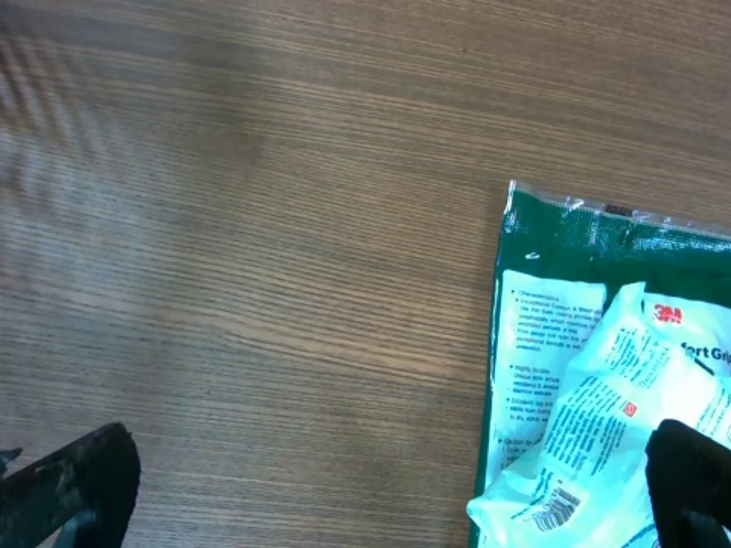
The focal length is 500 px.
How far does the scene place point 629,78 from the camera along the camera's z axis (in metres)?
0.263

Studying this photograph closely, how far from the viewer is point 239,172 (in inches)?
9.43

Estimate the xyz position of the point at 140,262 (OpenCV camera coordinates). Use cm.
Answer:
(-10.1, -0.5, 23.0)

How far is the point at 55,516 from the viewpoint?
0.076 metres

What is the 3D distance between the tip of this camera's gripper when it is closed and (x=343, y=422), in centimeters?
13.6

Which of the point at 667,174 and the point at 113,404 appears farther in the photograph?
the point at 667,174

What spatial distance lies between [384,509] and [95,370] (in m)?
0.142

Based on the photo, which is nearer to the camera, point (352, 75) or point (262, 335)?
point (262, 335)

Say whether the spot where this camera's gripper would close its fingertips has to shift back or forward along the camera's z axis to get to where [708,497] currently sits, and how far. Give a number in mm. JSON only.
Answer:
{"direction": "back", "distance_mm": 24}

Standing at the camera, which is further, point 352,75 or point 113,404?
point 352,75

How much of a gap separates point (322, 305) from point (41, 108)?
0.158 meters

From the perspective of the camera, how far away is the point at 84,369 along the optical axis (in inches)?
8.74

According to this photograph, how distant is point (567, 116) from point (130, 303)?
23.6 centimetres

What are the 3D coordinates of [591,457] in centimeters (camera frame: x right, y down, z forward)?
(8.8, 7.2, 18.7)

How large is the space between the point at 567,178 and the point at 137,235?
21.2 centimetres

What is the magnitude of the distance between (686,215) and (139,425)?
290mm

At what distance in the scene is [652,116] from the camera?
0.856 feet

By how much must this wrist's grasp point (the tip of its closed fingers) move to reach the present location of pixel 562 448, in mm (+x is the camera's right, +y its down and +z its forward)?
(74, 36, 98)

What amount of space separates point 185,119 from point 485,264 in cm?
16.1

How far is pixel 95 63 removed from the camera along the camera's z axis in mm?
242

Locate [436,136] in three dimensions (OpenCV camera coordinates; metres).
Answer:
(0.036, -0.070, 0.250)

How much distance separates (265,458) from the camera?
222 millimetres

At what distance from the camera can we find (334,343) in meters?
0.231

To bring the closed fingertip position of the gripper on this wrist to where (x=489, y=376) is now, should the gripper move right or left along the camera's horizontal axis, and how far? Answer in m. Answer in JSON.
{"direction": "right", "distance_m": 0.052}

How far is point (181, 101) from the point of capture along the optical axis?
24.3cm
